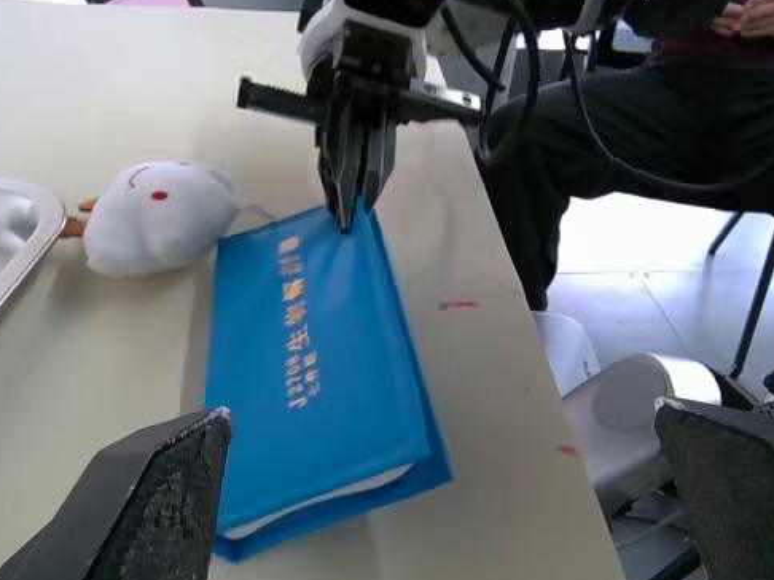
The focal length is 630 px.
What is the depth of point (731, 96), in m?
1.017
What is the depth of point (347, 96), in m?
0.286
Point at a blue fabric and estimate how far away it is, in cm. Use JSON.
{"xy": [322, 432], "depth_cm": 19.9}
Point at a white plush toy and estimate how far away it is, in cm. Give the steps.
Location: (163, 214)
Opposite edges: (83, 229), (236, 204)
Span in the image = √((236 - 83)² + (229 - 204)²) = 155 px
Actual span ≈ 7.3 cm
Distance = focal length · actual span / span in the image = 630 · 7.3 / 155 = 29.7 cm
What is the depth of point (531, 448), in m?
0.252
